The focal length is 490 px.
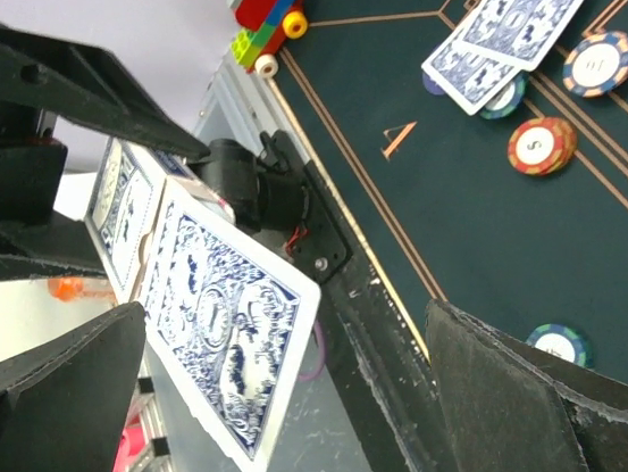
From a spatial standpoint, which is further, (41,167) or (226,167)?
(226,167)

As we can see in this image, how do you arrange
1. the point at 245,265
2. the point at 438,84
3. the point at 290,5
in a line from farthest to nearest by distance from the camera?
the point at 290,5 > the point at 438,84 > the point at 245,265

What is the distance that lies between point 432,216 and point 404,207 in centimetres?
3.2

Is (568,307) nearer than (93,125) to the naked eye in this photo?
No

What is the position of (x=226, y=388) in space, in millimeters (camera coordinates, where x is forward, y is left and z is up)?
(151, 27, -47)

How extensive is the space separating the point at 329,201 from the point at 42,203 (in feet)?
1.12

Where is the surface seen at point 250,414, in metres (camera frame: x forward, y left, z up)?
(0.141, 0.019, -0.052)

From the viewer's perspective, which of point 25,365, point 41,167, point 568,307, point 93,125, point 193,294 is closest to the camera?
point 25,365

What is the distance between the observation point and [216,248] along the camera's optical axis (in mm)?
163

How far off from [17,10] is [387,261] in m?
0.52

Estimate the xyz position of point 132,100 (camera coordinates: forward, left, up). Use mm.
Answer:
(232, 87, 64)

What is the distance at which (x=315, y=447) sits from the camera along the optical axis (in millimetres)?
525

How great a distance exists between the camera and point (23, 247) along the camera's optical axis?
222mm

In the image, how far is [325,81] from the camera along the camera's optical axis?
0.56 meters

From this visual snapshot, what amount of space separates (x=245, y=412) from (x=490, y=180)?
0.32 metres

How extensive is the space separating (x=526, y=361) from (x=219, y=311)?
94mm

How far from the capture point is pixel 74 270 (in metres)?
0.23

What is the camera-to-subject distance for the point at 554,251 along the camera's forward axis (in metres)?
0.36

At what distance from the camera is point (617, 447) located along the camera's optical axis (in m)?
0.06

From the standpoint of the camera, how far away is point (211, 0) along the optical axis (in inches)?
25.67

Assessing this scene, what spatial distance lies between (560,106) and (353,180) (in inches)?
8.13

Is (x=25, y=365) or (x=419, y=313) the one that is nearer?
(x=25, y=365)

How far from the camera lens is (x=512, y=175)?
1.286 ft
